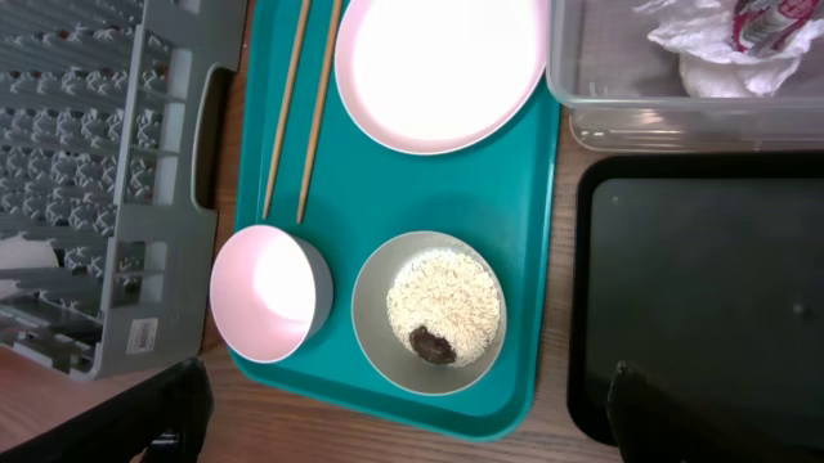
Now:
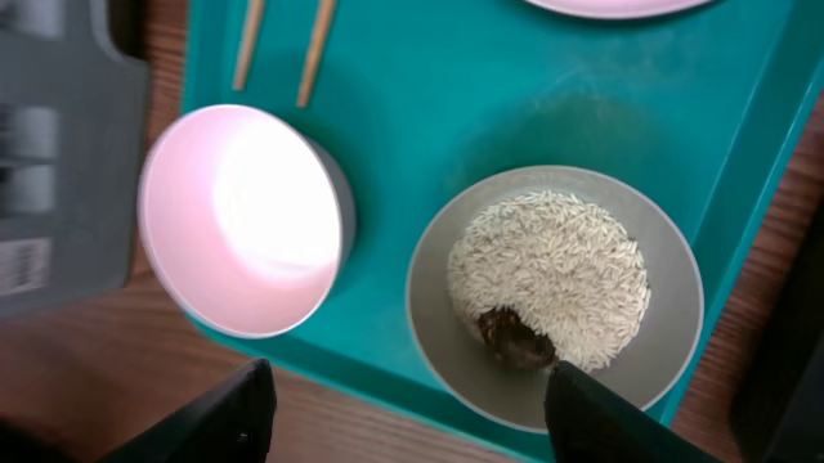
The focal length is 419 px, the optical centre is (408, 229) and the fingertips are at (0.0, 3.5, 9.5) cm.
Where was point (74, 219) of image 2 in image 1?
[171, 306]
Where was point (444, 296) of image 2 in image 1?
[387, 325]
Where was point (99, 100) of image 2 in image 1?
[189, 235]
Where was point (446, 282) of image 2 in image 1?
[386, 316]
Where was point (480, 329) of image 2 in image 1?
[410, 343]
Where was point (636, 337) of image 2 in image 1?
[497, 331]
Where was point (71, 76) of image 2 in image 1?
[176, 223]
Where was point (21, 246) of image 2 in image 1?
[144, 322]
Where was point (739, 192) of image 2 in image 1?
[535, 233]
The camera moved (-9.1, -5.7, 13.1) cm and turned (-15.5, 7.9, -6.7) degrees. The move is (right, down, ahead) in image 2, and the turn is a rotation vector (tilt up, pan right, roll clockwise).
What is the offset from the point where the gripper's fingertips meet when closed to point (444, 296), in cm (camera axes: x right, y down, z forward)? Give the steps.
Match in image 1: (387, 325)
Lens distortion: small
With the camera's turn undone = (387, 325) rotated by (15.5, -7.9, 6.7) degrees = (325, 204)
Shift in x = 325 - 444 = -119 px
Pixels from centre = 325 - 408 = -83 px
Depth = (focal length · move right - pixels from centre · move ahead) / shift = (419 · (-9.1) - (-83) · 13.1) / (-119) = (-3812.9 - (-1087.3)) / (-119) = -2725.6 / (-119) = 22.9 cm
Right of the camera = (x - centre x) · depth / focal length = (444 - 408) · 22.9 / 419 = 2.0 cm
Down from the camera = (y - centre y) · depth / focal length = (296 - 229) · 22.9 / 419 = 3.7 cm
Offset = (right, down, depth) - fingertips = (2.0, 3.7, 22.9) - (0.0, 3.5, 9.5) = (2.0, 0.2, 13.4) cm
Is that point where the fingertips would close? no
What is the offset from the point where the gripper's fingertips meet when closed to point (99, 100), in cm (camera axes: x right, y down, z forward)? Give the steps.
Match in image 1: (189, 235)
Lens distortion: small
With the camera's turn undone = (189, 235) rotated by (15.5, -7.9, 6.7) degrees = (105, 81)
Shift in y = 81 - 100 = -19 px
Pixels from centre = 81 - 229 = -148 px
Depth = (focal length · move down - pixels from centre · move ahead) / shift = (419 · (-5.7) - (-148) · 13.1) / (-19) = (-2388.3 - (-1938.8)) / (-19) = -449.5 / (-19) = 23.7 cm
Right of the camera ≈ -17.7 cm
Down from the camera ≈ -7.4 cm
Offset = (right, down, depth) - fingertips = (-17.7, -7.4, 23.7) - (0.0, 3.5, 9.5) = (-17.7, -10.9, 14.2) cm
Is that point where the fingertips would close? no
